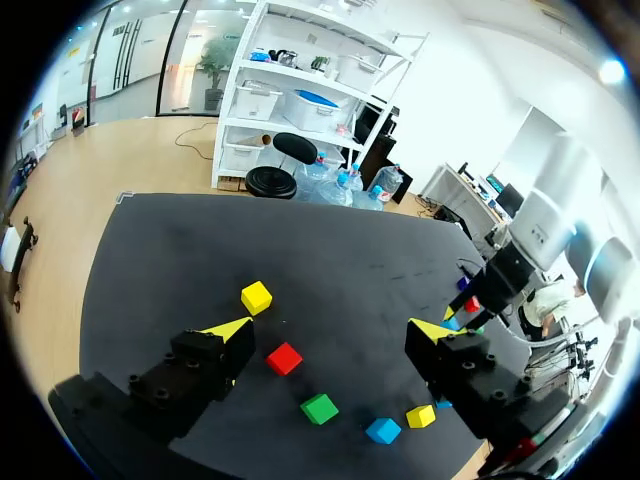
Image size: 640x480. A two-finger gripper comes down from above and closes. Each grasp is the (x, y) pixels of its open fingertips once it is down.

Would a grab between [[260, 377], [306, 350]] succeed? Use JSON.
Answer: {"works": true}

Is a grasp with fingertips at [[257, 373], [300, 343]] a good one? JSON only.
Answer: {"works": true}

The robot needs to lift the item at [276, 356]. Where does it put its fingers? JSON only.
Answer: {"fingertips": [[267, 346], [296, 375]]}

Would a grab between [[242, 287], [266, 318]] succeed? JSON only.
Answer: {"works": true}

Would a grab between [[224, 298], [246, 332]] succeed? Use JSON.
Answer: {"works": false, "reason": "misses"}

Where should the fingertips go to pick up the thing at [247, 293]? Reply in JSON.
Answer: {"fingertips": [[232, 285], [279, 318]]}

